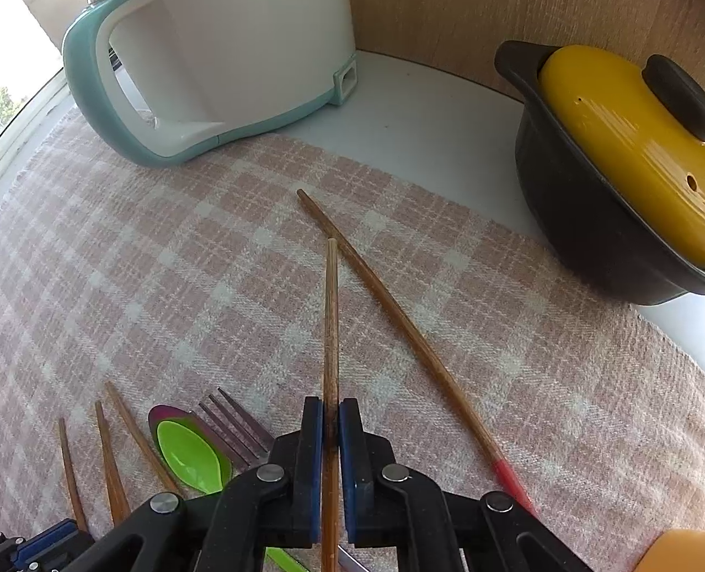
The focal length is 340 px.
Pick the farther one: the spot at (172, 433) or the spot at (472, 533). spot at (172, 433)
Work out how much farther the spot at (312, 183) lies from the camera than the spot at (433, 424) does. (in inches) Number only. 2.1
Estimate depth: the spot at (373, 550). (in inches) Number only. 4.9
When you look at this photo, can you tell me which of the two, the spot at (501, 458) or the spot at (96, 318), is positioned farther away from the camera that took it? spot at (96, 318)
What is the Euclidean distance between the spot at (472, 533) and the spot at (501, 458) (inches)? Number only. 3.3
